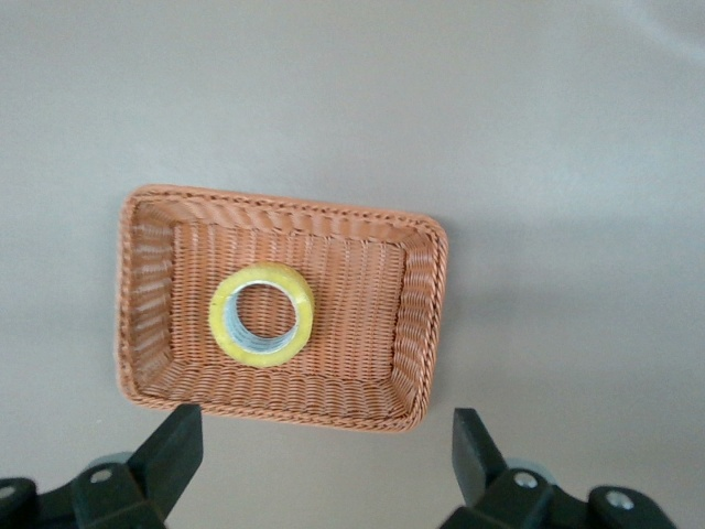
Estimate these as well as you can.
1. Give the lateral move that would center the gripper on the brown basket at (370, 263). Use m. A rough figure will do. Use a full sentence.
The side-to-side move that centers the gripper on the brown basket at (370, 263) is 0.03 meters to the right.
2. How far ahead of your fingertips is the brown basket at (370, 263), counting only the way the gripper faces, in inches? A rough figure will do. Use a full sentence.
For the fingertips to be even with the brown basket at (370, 263), the arm must advance 14 inches.
